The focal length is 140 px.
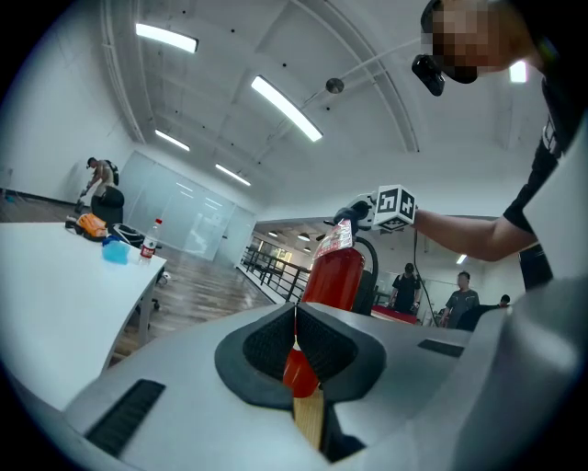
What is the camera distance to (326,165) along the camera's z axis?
3396 mm

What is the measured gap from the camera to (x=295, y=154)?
3458mm

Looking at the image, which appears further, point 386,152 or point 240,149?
point 240,149

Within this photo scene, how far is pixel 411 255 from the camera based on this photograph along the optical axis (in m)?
4.32

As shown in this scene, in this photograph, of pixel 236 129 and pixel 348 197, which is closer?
pixel 348 197

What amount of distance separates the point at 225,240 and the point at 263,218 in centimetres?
163.0

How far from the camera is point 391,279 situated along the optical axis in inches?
177.25

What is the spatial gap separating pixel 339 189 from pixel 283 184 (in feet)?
8.64

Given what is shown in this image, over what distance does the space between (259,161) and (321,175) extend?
87.61 inches

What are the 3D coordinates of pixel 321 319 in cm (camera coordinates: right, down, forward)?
(1.6, 5.3, 7.9)

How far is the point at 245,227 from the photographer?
5.24 metres

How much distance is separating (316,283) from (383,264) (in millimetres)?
5873

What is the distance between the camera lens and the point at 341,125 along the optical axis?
7.223ft

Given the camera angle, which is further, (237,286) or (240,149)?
(240,149)

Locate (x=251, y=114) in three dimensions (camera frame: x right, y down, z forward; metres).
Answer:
(-1.028, -2.846, 2.582)

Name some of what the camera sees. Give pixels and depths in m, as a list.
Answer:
- extinguisher [335,271]: 0.307 m

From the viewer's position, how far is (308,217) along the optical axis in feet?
10.86

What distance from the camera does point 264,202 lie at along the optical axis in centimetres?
552.4
